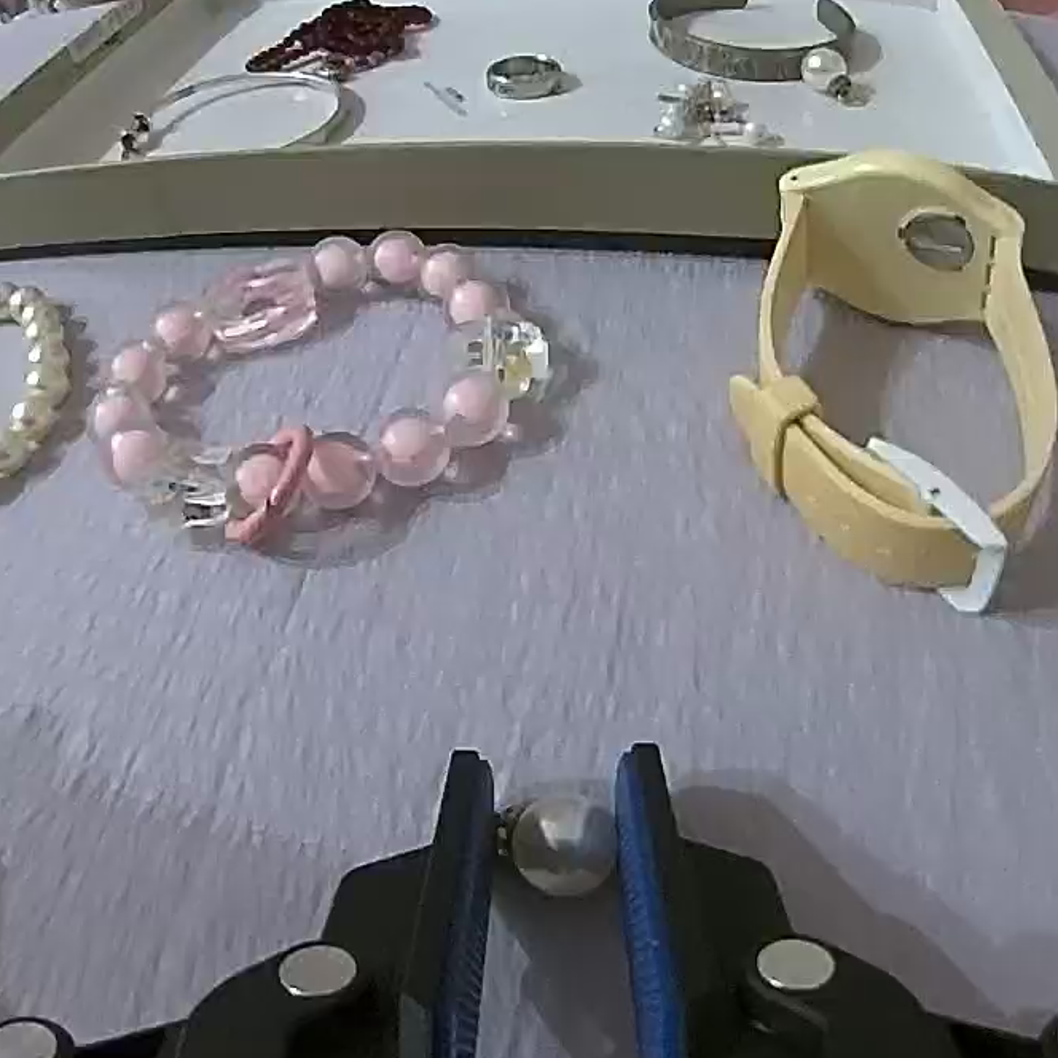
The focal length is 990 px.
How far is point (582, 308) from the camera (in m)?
0.197
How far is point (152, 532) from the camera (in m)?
0.166
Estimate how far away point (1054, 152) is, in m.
0.206
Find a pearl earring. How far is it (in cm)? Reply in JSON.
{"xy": [558, 843], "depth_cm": 12.0}
